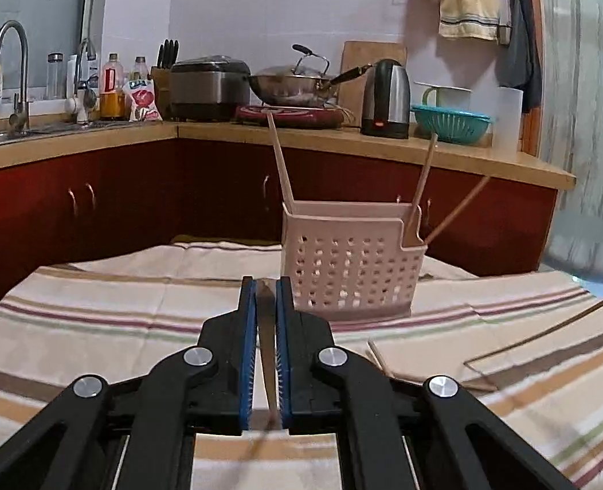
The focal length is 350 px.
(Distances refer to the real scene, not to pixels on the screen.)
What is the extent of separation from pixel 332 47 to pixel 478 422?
4.859ft

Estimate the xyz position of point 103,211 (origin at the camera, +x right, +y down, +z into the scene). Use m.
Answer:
(-0.503, -0.076, 0.799)

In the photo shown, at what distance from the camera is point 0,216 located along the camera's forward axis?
524mm

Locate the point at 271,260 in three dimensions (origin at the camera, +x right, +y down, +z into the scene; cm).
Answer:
(-5.3, 2.8, 63.8)

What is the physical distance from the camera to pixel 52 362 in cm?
30.1

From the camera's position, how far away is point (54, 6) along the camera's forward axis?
99.4 cm

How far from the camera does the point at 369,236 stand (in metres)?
0.404

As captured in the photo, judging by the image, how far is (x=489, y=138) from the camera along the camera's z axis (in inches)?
43.63

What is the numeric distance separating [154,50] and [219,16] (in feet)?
1.229

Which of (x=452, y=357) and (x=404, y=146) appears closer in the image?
(x=452, y=357)

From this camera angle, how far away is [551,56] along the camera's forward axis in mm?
1131

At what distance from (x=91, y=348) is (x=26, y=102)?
100.5 centimetres

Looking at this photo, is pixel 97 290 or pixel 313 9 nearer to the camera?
pixel 97 290

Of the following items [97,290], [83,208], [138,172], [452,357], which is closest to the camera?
[452,357]

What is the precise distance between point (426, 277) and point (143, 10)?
1679mm

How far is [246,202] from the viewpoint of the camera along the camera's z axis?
3.285 ft

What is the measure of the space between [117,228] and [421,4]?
4.394 ft

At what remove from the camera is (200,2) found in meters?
1.393

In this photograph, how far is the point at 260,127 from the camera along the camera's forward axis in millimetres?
998

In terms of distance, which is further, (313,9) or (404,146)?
(313,9)

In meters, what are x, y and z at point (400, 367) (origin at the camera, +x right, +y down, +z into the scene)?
(0.114, 0.140, 0.377)

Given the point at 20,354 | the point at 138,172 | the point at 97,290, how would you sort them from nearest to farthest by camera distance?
the point at 20,354
the point at 97,290
the point at 138,172

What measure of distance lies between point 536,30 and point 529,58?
0.536ft
